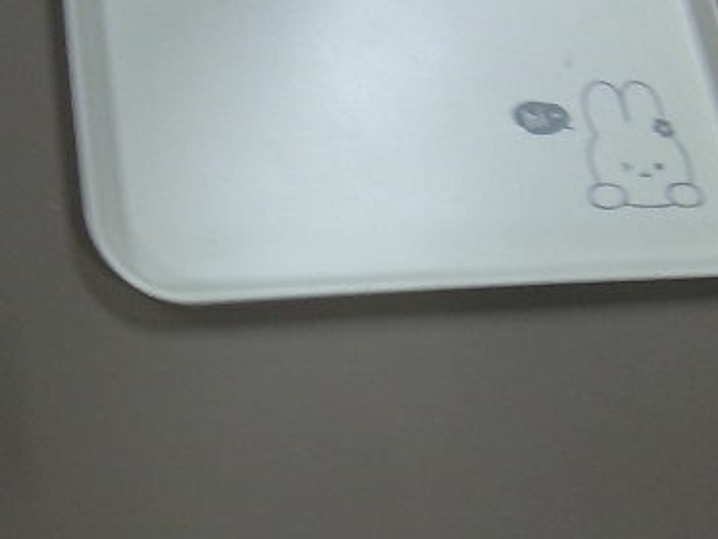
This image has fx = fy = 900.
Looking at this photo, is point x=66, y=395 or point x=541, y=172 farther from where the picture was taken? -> Point x=541, y=172.
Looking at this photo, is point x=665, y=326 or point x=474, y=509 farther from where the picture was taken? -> Point x=665, y=326.
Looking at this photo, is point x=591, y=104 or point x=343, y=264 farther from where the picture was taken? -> Point x=591, y=104.
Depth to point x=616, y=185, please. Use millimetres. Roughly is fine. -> 412 millimeters.
